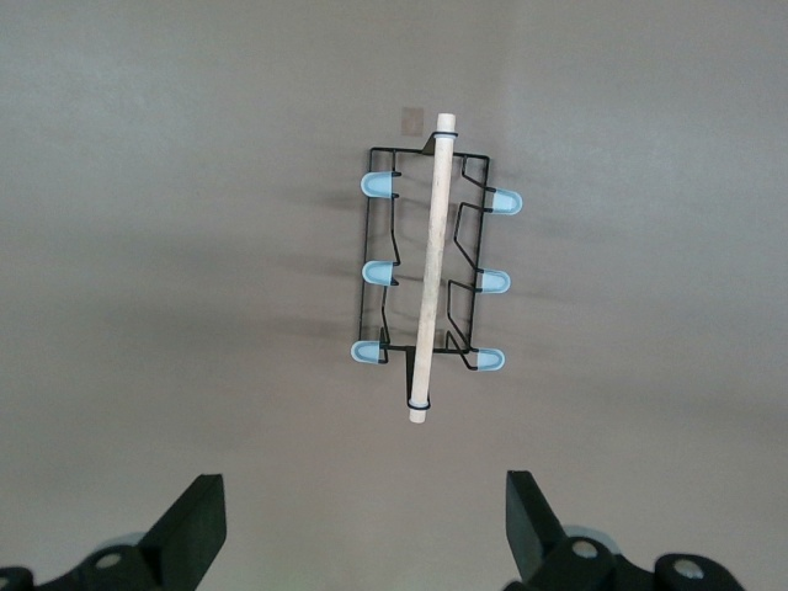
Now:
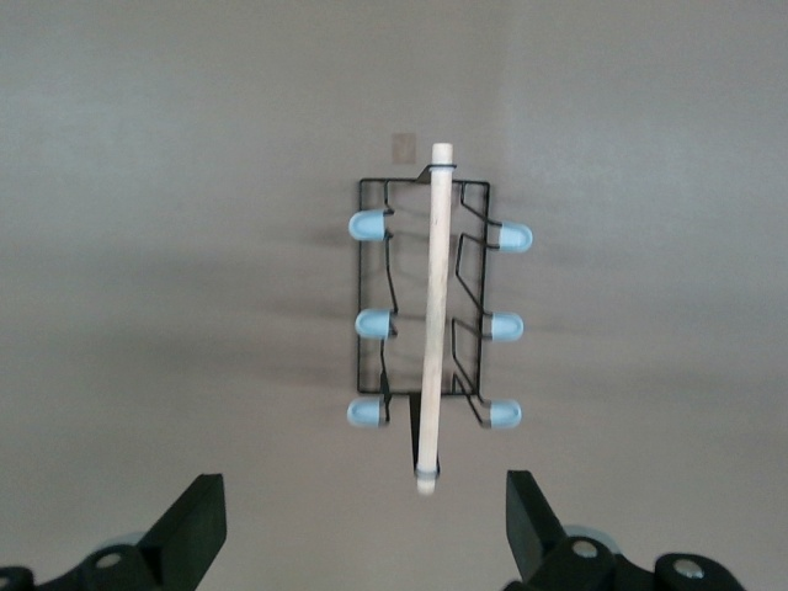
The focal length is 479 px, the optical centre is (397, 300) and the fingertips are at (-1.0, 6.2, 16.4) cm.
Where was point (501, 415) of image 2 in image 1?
[487, 360]
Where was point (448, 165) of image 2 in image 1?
[451, 133]
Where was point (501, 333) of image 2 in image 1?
[491, 286]
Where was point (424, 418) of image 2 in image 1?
[418, 357]
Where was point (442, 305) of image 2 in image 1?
[439, 258]
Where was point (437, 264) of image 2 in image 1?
[437, 219]
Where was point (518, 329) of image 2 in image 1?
[506, 284]
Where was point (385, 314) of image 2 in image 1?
[389, 265]
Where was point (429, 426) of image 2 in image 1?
[422, 364]
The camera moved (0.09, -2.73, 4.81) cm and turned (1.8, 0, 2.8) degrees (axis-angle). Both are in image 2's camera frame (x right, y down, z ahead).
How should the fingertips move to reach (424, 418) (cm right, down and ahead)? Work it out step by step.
Same point in image 1: (418, 357)
Lens distortion: small
Corrected for the turn = (418, 357) rotated by (-1.8, 0, -2.8) degrees = (421, 371)
Shift in y = 371 - 418 = -47 px
Pixels from centre = 371 - 300 = 71 px
Depth = (focal length · move down - pixels from centre · move ahead) / shift = (479 · (-2.73) - 71 · 4.81) / (-47) = (-1307.67 - 341.51) / (-47) = -1649.18 / (-47) = 35.1 cm
Right of the camera = (x - centre x) · depth / focal length = (424 - 397) · 35.1 / 479 = 2.0 cm
Down from the camera = (y - centre y) · depth / focal length = (418 - 300) · 35.1 / 479 = 8.6 cm
Offset = (right, down, depth) - fingertips = (2.0, 8.6, 35.1) - (-1.0, 6.2, 16.4) = (3.0, 2.4, 18.7) cm
Between the fingers? no
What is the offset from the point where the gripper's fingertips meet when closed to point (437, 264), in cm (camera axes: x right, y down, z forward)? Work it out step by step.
Same point in image 1: (437, 219)
Lens distortion: small
Corrected for the turn = (437, 219) rotated by (-1.8, 0, -2.8) degrees = (433, 233)
Shift in y = 233 - 264 = -31 px
Pixels from centre = 233 - 300 = -67 px
Depth = (focal length · move down - pixels from centre · move ahead) / shift = (479 · (-2.73) - (-67) · 4.81) / (-31) = (-1307.67 - (-322.27)) / (-31) = -985.4 / (-31) = 31.8 cm
Right of the camera = (x - centre x) · depth / focal length = (437 - 397) · 31.8 / 479 = 2.7 cm
Down from the camera = (y - centre y) · depth / focal length = (264 - 300) · 31.8 / 479 = -2.4 cm
Offset = (right, down, depth) - fingertips = (2.7, -2.4, 31.8) - (-1.0, 6.2, 16.4) = (3.7, -8.6, 15.4) cm
Between the fingers? no
